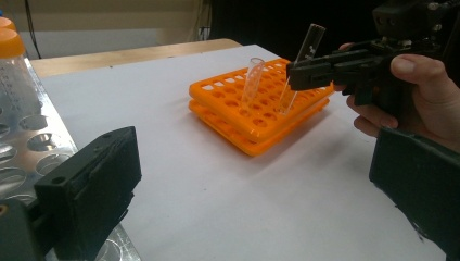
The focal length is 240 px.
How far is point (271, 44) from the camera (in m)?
1.360
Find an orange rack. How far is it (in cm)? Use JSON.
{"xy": [254, 128], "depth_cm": 26.3}
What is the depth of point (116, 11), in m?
1.431
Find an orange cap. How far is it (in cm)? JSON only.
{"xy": [12, 46], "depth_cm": 14.6}
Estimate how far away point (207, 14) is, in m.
1.808
